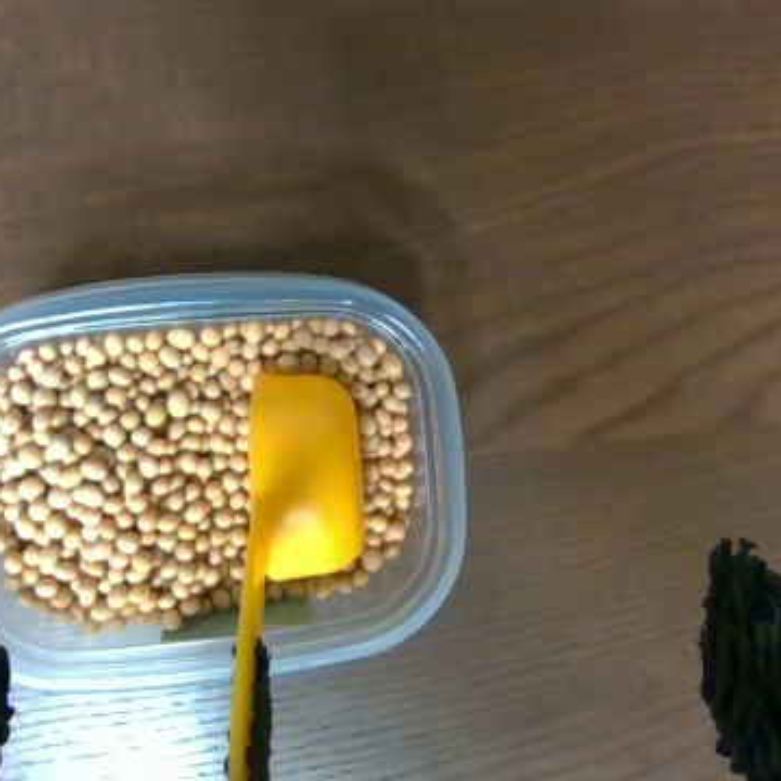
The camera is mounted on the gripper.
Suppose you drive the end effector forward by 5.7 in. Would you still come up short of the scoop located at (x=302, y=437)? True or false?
false

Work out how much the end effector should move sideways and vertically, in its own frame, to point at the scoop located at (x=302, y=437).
left by 0.3 in / down by 1.2 in

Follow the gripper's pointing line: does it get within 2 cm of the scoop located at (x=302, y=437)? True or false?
false

